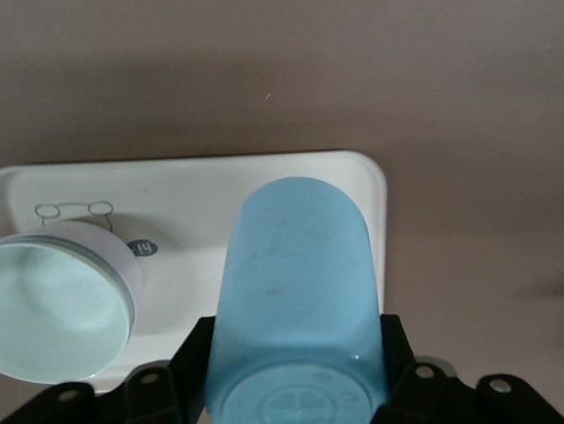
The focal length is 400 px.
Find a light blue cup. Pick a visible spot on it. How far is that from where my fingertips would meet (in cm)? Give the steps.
Where the fingertips would meet: pixel (300, 332), depth: about 16.4 cm
Light blue cup: pixel (293, 291), depth: about 13.4 cm
Ahead = object depth - fingertip depth = 13.4 - 16.4 = -3.0 cm
Right of the fingertips: about 0.0 cm
Down from the fingertips: about -2.6 cm
Total distance = sqrt(ahead^2 + right^2 + down^2) = sqrt((-3.0)^2 + 0.0^2 + (-2.6)^2) = 4.0 cm
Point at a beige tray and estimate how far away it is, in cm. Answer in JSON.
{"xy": [251, 179], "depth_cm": 31.2}
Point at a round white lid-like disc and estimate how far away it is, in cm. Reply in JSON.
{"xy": [58, 310], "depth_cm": 32.4}
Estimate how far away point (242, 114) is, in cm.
29.5
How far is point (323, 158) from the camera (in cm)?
30.9
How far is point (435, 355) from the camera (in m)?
0.39
